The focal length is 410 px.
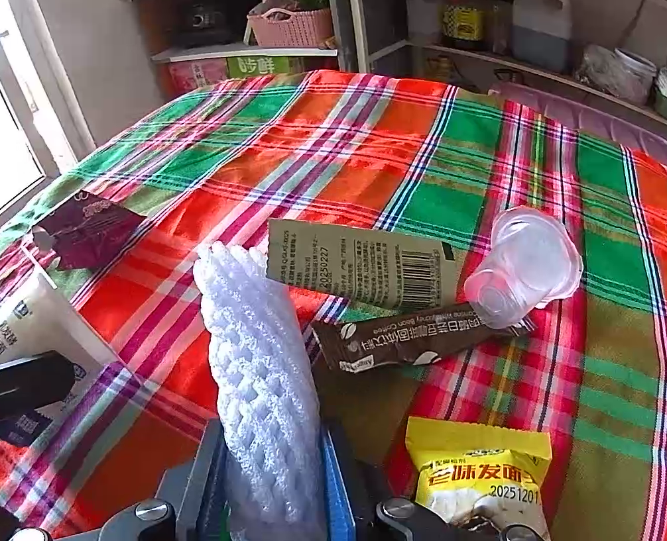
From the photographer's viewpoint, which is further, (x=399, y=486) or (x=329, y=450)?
(x=399, y=486)

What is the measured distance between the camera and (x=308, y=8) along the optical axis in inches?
32.40

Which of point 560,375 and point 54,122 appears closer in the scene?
point 560,375

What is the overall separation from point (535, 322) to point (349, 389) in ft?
0.290

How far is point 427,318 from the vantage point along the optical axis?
15.1 cm

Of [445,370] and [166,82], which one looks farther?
[166,82]

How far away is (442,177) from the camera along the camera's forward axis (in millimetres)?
250

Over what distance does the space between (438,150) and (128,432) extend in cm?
25.5

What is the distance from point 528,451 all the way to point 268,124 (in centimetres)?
30.3

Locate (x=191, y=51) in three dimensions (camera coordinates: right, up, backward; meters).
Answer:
(-0.405, 0.702, -1.088)

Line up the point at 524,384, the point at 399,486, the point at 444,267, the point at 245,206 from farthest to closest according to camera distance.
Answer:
the point at 245,206 > the point at 444,267 > the point at 524,384 > the point at 399,486

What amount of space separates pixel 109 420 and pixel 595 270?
244mm

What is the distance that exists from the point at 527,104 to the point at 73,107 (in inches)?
48.71

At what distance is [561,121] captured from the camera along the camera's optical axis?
2.553ft

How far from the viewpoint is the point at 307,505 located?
0.092 m

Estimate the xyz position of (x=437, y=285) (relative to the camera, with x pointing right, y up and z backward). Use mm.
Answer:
(42, -5, -162)

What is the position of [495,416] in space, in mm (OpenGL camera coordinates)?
(61, -51, -135)

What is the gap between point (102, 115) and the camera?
1.069 metres

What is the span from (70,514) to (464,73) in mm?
1261

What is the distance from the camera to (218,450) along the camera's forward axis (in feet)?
0.304

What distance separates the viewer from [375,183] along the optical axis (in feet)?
0.809

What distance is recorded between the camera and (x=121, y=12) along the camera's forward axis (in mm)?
954

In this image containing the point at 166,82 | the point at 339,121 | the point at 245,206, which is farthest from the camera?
the point at 166,82
